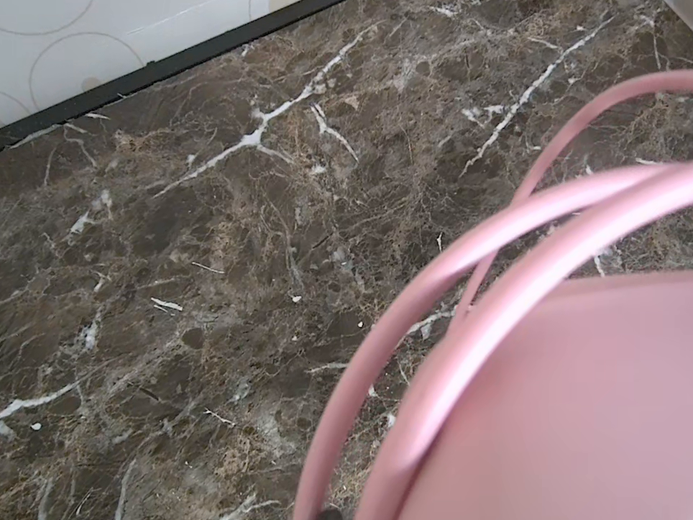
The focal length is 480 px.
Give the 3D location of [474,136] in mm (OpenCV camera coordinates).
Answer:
(125, -113, 470)

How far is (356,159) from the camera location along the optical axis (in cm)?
45.1

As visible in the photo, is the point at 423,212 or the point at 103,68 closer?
the point at 423,212

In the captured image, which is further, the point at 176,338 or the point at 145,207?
the point at 145,207

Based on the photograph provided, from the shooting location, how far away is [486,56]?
1.659 feet

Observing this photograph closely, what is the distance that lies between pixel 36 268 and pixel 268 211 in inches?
7.45

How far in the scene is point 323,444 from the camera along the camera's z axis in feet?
0.312

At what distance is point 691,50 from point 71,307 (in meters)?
0.670

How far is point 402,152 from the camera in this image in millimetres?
458

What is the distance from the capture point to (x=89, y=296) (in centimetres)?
39.0

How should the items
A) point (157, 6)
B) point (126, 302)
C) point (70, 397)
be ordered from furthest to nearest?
point (157, 6) → point (126, 302) → point (70, 397)

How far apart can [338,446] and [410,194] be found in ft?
1.198

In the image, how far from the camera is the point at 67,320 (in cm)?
38.3

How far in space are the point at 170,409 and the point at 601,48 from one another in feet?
1.786

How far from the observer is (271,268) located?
1.343 ft

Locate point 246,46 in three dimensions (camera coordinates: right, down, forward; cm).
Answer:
(-9.9, -19.9, 48.5)

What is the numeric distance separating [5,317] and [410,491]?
413 mm

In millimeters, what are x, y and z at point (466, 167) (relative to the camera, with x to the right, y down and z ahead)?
(115, -82, 458)

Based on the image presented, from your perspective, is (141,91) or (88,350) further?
(141,91)

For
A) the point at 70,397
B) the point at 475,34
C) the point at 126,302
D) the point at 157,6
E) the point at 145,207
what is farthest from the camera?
the point at 475,34

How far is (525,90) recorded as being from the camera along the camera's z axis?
0.494m

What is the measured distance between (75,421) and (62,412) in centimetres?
1.2

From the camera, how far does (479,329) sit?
72 mm
